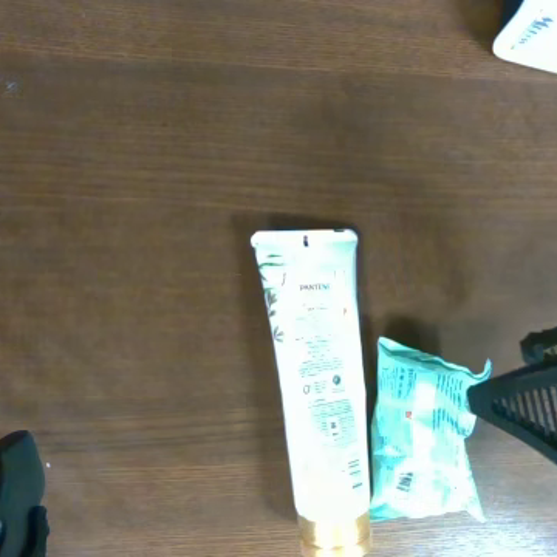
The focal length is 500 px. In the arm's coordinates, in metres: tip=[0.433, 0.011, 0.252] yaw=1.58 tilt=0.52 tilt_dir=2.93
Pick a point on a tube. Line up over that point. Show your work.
Tube: pixel (307, 257)
Where the gripper would land: (249, 346)
Offset right in the picture: about 0.038 m
Offset up in the picture: about 0.061 m
Picture right, in the arm's axes = (cos(yaw), sin(yaw)) = (cos(1.58), sin(1.58)) = (-0.009, 1.000)
Picture up, in the arm's axes = (-sin(yaw), cos(yaw)) = (-1.000, -0.009)
Move = offset right * picture right + offset up * picture up = 0.038 * (-0.009, 1.000) + 0.061 * (-1.000, -0.009) = (-0.061, 0.037) m
New position = tip + move = (0.433, 0.011) + (-0.061, 0.037) = (0.372, 0.048) m
Distance to move = sqrt((-0.061)^2 + 0.037^2) = 0.071 m
Lined up already (within 0.02 m)? 0.071 >= 0.02, so no
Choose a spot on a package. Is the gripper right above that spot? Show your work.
Package: pixel (424, 418)
Where the gripper would land: (249, 346)
Offset right in the picture: about 0.115 m
Offset up in the picture: about -0.045 m
Picture right, in the arm's axes = (cos(yaw), sin(yaw)) = (cos(1.58), sin(1.58)) = (-0.009, 1.000)
Picture up, in the arm's axes = (-sin(yaw), cos(yaw)) = (-1.000, -0.009)
Move = offset right * picture right + offset up * picture up = 0.115 * (-0.009, 1.000) + (-0.045) * (-1.000, -0.009) = (0.044, 0.115) m
New position = tip + move = (0.433, 0.011) + (0.044, 0.115) = (0.477, 0.126) m
Distance to move = sqrt(0.044^2 + 0.115^2) = 0.123 m
Lined up (within 0.02 m)? 0.123 >= 0.02, so no
